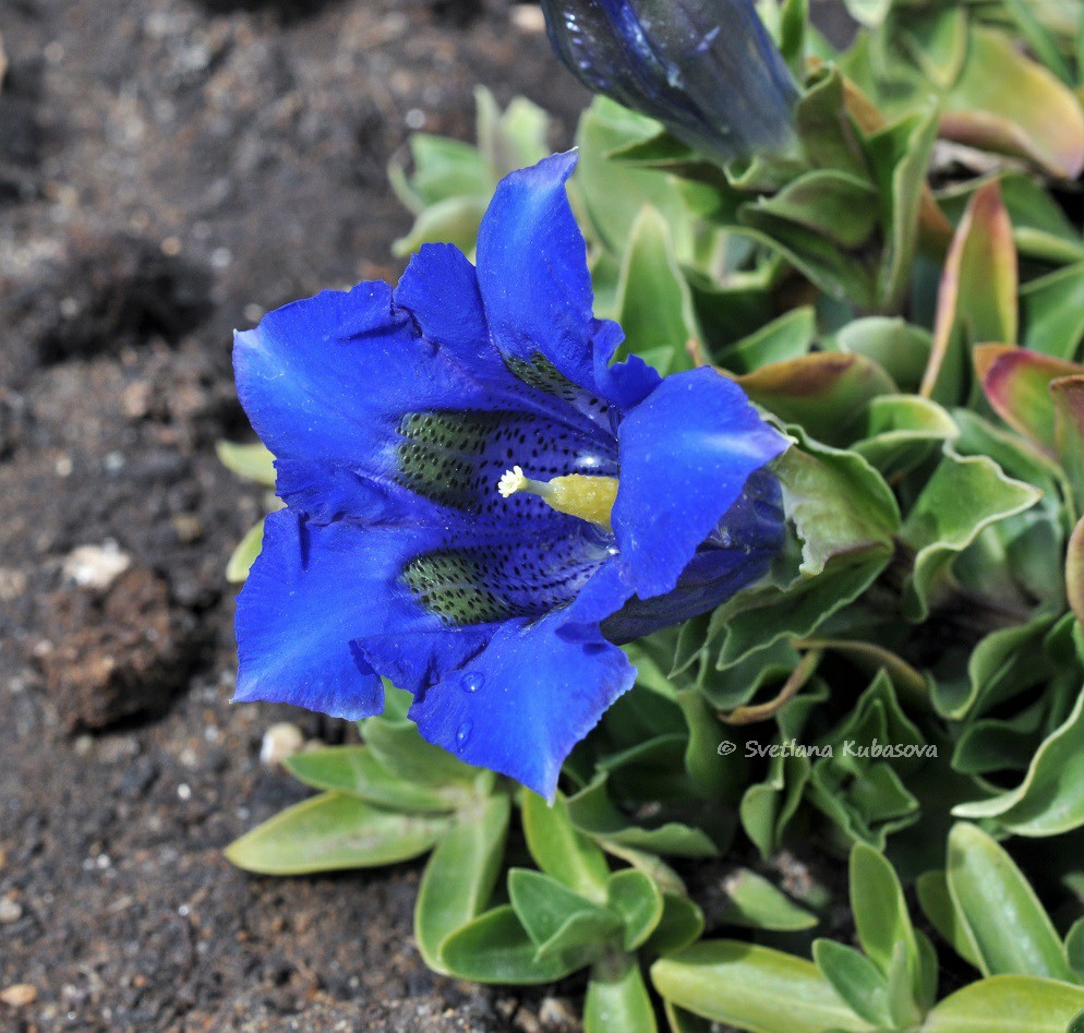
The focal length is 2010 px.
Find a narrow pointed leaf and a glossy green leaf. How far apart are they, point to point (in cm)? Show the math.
Narrow pointed leaf: pixel (335, 837), depth ≈ 17.1 cm
Glossy green leaf: pixel (974, 293), depth ≈ 17.3 cm
Offset across the image ≈ 7.2 cm
Depth offset = 17.3 - 17.1 = 0.2 cm
Total distance = sqrt(offset across the image^2 + depth offset^2) = sqrt(7.2^2 + 0.2^2) = 7.2 cm
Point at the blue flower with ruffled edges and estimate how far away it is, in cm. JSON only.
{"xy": [488, 493], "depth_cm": 14.9}
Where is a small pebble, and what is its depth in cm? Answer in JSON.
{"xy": [96, 565], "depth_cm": 19.4}
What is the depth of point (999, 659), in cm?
15.9
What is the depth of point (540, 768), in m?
0.13
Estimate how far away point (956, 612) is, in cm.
16.6
